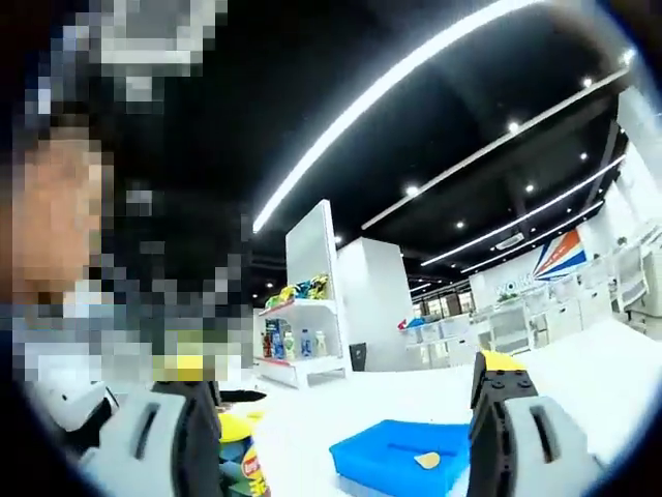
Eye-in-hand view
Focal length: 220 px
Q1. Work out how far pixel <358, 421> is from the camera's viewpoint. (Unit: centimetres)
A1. 51.5 centimetres

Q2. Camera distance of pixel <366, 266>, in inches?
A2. 126.3 inches

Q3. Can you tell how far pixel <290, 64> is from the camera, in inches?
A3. 52.2 inches

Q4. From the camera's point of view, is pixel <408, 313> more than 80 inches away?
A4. yep

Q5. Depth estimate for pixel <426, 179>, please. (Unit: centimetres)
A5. 280.7 centimetres

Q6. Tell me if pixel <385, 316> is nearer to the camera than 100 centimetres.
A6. nope

